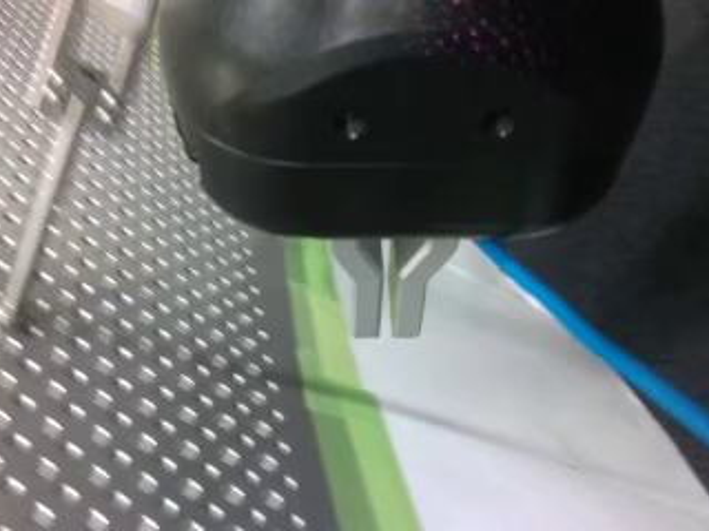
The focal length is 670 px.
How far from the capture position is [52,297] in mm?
327

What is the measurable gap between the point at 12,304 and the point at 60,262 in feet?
0.17

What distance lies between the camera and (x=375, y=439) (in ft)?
1.23

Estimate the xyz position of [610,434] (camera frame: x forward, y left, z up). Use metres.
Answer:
(0.547, -0.206, -0.137)

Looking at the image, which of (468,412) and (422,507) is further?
(468,412)

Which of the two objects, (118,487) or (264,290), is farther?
(264,290)

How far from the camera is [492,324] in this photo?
0.60 meters

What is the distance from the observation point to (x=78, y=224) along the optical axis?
38.0 centimetres

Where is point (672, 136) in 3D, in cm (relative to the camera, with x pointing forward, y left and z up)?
(67.5, -31.1, 12.7)

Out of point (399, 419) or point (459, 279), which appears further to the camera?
point (459, 279)

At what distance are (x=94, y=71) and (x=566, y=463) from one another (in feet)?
1.29

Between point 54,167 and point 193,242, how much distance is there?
16.5cm

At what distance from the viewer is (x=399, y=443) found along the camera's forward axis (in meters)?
0.38

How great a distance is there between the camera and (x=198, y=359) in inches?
13.69

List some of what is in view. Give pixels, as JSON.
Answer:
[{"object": "blue cable", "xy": [634, 375]}]

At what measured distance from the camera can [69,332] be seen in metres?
0.32

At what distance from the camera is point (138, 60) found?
0.25 m

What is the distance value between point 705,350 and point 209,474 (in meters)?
0.51
